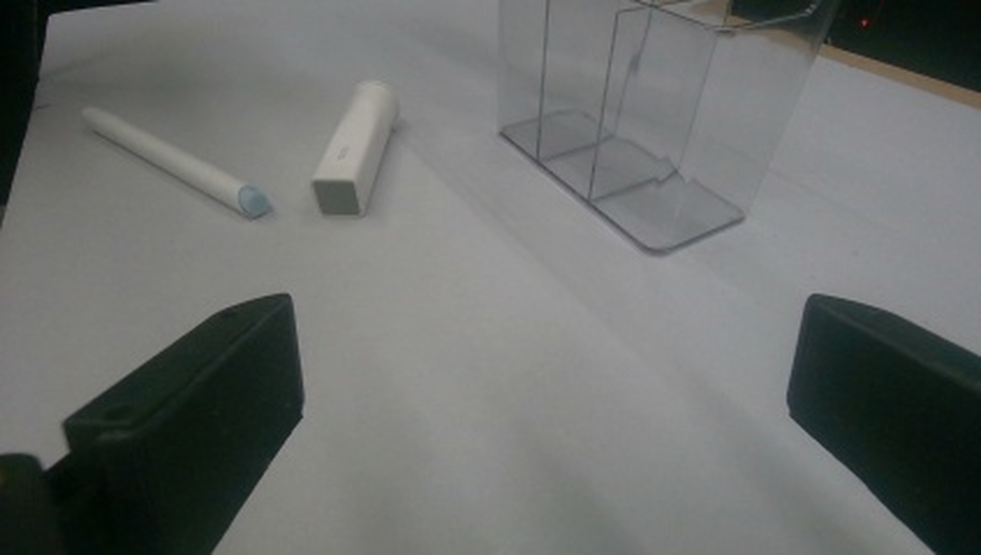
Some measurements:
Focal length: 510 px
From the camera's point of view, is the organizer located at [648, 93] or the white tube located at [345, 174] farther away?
white tube

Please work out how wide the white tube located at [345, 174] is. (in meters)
0.023

